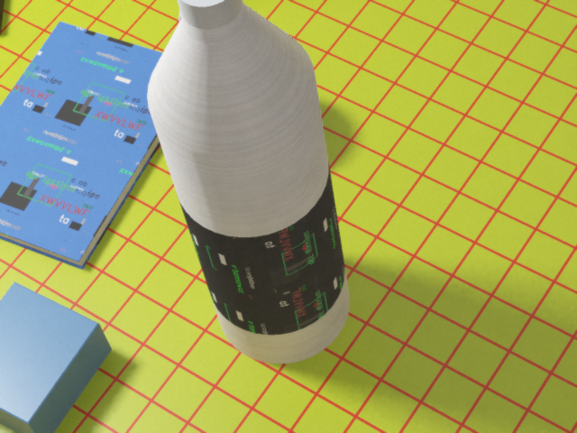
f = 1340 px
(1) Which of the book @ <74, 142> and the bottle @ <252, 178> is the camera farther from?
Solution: The book.
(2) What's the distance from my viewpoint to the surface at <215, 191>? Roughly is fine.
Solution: 701 mm.
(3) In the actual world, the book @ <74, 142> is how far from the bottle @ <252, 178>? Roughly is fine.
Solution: 312 mm.
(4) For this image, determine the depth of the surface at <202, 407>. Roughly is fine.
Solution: 855 mm.
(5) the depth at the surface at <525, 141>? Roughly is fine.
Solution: 937 mm.
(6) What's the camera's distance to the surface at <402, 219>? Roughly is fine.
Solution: 914 mm.
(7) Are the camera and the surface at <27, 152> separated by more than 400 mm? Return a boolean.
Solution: True
